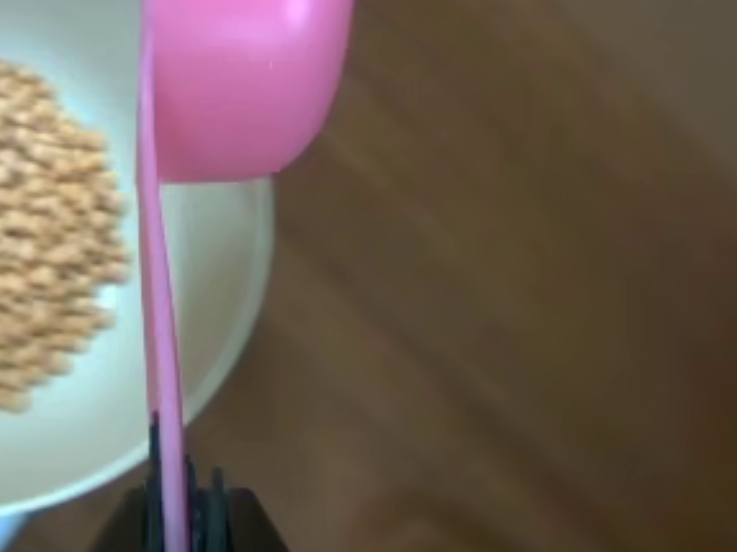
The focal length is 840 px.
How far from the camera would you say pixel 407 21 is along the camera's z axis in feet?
1.41

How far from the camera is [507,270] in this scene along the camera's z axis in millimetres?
425

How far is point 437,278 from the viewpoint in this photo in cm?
40.0

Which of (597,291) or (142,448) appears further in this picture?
(597,291)

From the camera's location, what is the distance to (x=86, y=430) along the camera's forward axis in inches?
8.70

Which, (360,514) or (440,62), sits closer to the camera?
(360,514)

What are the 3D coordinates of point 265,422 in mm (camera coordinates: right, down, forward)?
(-42, 58, 334)

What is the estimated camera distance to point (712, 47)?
0.47 m

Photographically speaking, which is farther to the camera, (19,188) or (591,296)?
(591,296)

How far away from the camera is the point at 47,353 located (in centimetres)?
24.7

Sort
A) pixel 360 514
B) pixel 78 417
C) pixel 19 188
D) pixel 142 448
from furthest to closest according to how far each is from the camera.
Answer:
pixel 360 514 → pixel 19 188 → pixel 78 417 → pixel 142 448

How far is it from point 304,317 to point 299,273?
0.062 feet

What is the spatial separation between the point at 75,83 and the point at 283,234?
0.12m

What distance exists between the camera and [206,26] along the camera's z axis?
10.9 cm

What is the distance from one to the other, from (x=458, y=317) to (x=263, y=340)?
10.2cm

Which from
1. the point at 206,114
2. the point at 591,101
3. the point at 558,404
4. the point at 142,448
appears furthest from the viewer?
the point at 591,101

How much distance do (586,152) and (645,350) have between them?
107 mm

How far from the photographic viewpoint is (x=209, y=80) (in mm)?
113

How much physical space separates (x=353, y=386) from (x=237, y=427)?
0.187 ft

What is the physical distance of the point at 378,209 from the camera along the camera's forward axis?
1.281 feet

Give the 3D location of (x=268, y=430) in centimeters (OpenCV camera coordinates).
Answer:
(-4.1, 6.1, 33.4)

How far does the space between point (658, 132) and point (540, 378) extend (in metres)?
0.18

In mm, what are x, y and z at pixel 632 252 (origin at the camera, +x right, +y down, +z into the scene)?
(135, -13, 478)
